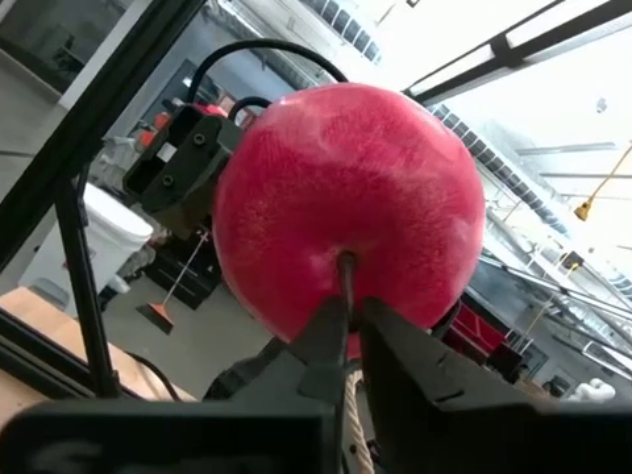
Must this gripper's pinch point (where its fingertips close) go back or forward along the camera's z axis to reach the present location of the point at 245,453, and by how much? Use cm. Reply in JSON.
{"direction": "back", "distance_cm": 7.4}

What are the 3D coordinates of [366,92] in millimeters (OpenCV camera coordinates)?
(15, -43, 127)

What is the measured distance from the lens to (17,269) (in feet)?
6.71

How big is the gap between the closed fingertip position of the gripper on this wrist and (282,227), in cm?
2.9

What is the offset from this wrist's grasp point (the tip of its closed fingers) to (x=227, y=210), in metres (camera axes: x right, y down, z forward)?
(-0.034, -0.027, 0.013)

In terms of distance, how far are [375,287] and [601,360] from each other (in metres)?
5.95

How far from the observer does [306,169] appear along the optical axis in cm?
11.4

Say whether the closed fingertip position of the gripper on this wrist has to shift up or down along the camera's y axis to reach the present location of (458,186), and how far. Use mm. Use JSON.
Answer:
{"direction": "up", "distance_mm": 33}

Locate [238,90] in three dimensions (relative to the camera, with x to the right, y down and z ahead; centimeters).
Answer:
(-87.4, -166.0, 478.3)

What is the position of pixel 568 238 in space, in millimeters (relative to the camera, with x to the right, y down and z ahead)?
(2614, 20, 4426)

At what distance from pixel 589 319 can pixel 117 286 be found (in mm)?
5016

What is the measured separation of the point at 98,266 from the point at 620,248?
4.84 metres

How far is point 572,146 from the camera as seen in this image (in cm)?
371.9

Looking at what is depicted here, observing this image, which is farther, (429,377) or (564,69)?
(564,69)

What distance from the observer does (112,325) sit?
2.27 meters

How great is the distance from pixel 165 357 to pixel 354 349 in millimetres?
2517

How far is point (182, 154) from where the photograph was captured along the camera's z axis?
0.680 feet

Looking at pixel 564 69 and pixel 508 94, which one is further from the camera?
pixel 508 94

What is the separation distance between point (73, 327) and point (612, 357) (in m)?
5.81

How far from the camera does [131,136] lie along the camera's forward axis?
2.27 meters

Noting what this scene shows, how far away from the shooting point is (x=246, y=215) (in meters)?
0.12

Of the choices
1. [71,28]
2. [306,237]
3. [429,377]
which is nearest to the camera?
[429,377]

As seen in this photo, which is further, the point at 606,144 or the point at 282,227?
the point at 606,144

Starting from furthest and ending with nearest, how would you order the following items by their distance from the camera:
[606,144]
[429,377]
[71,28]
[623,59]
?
[71,28] > [606,144] > [623,59] > [429,377]

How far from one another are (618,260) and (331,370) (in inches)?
210.09

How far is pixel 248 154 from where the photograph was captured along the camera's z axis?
4.79 inches

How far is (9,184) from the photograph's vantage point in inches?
113.53
